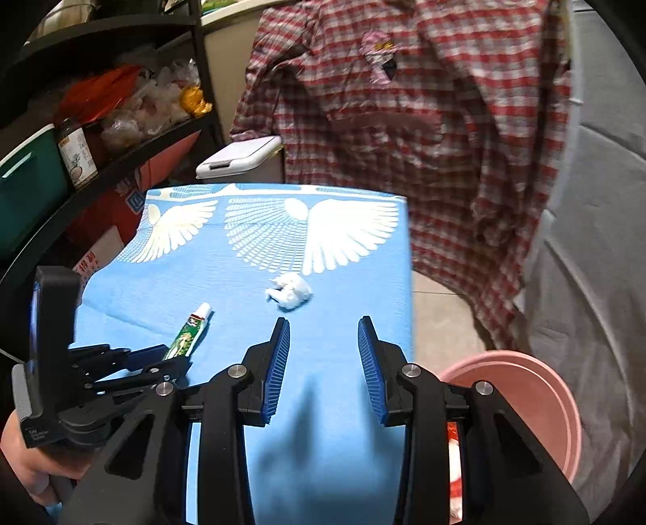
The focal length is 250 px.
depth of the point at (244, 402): 6.3 centimetres
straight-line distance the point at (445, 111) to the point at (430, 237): 32.8 centimetres
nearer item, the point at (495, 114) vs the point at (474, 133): the point at (495, 114)
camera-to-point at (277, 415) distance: 16.2 centimetres
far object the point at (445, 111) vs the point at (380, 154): the point at (380, 154)
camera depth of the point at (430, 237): 60.7 centimetres
